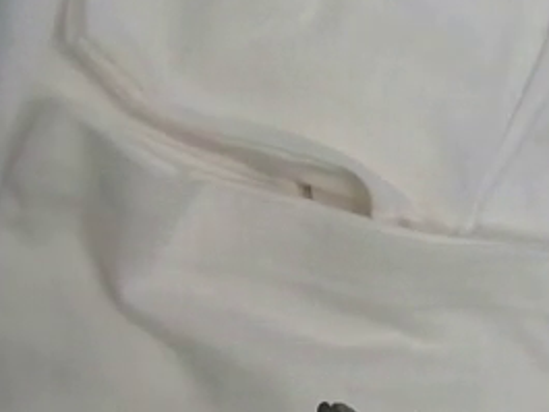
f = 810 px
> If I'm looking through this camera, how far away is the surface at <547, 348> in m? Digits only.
0.332
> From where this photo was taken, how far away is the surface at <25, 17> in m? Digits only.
0.222
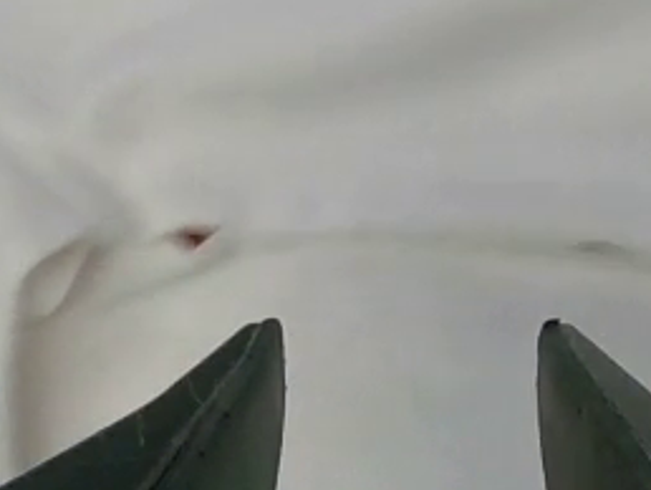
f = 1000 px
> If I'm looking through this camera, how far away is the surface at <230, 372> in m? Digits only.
0.121
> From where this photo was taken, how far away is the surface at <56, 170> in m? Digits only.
0.278
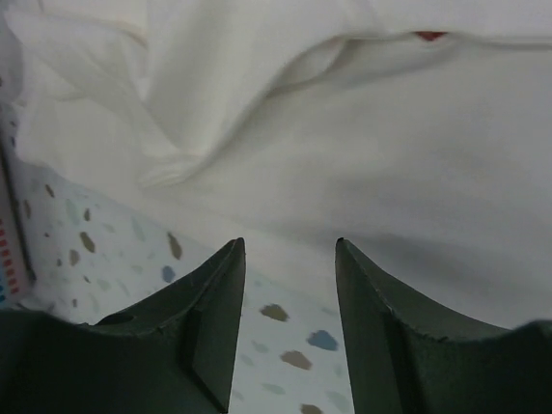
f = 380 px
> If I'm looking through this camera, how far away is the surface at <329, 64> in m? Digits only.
0.143
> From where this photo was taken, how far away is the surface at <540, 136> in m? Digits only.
0.124
